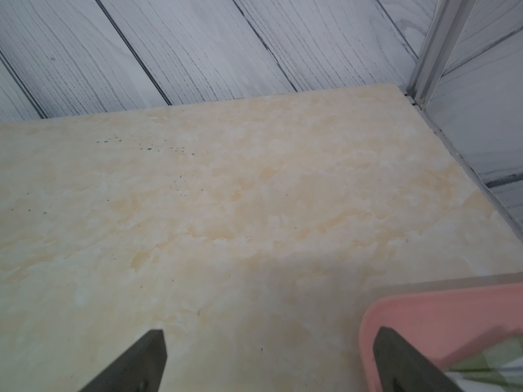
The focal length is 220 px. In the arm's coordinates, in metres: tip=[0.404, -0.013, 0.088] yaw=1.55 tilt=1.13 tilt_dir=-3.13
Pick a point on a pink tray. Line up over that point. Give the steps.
Pink tray: pixel (451, 323)
Where the gripper would land: (281, 354)
Offset right in the image ≈ 0.125 m
Offset up in the image ≈ 0.019 m
Image right, in the arm's axes = (cos(yaw), sin(yaw)) = (cos(1.55), sin(1.55)) = (0.021, 1.000)
Image up, in the arm's axes = (-sin(yaw), cos(yaw)) = (-1.000, 0.021)
Move = offset right × image right + offset up × image up = 0.125 × (0.021, 1.000) + 0.019 × (-1.000, 0.021) = (-0.016, 0.125) m
Goal = tip + move = (0.404, -0.013) + (-0.016, 0.125) = (0.388, 0.112) m
Length of the move = √((-0.016)² + 0.125²) = 0.126 m
Lined up to begin with (within 0.02 m)? 0.126 ≥ 0.02, so no
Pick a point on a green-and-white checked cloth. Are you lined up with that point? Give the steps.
Green-and-white checked cloth: pixel (508, 368)
Where the gripper would land: (281, 354)
Offset right in the image ≈ 0.143 m
Offset up in the image ≈ -0.007 m
Image right, in the arm's axes = (cos(yaw), sin(yaw)) = (cos(1.55), sin(1.55)) = (0.021, 1.000)
Image up, in the arm's axes = (-sin(yaw), cos(yaw)) = (-1.000, 0.021)
Move = offset right × image right + offset up × image up = 0.143 × (0.021, 1.000) + (-0.007) × (-1.000, 0.021) = (0.010, 0.143) m
Goal = tip + move = (0.404, -0.013) + (0.010, 0.143) = (0.414, 0.130) m
Length of the move = √(0.010² + 0.143²) = 0.143 m
Lined up (within 0.02 m)? 0.143 ≥ 0.02, so no
